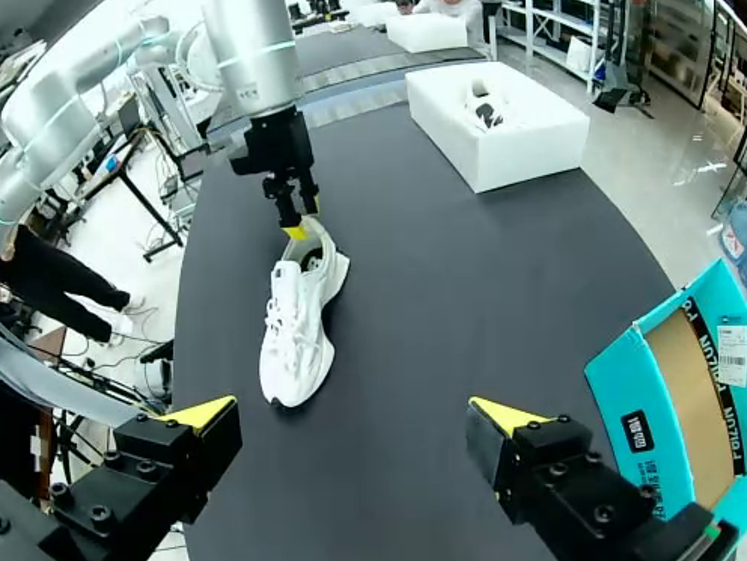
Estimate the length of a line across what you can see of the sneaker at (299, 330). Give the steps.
Real span ~ 28.0 cm
Endpoints: (287, 406), (318, 222)
Span in pixels = sqrt((318 - 287)**2 + (406 - 222)**2) = 187 px
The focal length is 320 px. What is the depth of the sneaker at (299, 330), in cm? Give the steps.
Distance = focal length * real span / span in pixels = 320 * 28.0 / 187 = 47.9 cm
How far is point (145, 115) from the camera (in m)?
1.685
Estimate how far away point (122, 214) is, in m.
2.625
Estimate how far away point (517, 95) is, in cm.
63.4
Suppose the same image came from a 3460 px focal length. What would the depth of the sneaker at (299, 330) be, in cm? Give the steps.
Distance = focal length * real span / span in pixels = 3460 * 28.0 / 187 = 518.1 cm
